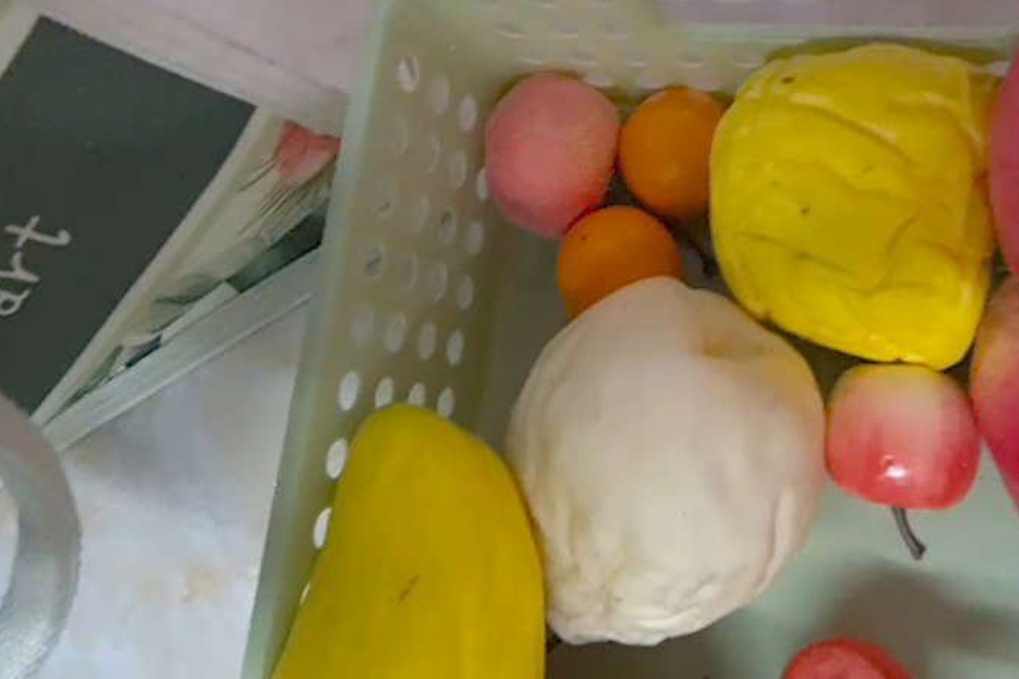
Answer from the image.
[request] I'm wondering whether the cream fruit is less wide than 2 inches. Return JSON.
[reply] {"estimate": false}
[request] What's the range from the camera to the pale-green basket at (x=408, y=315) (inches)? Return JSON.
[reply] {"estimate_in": 10.3}
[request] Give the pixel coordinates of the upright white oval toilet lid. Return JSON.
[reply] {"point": null}
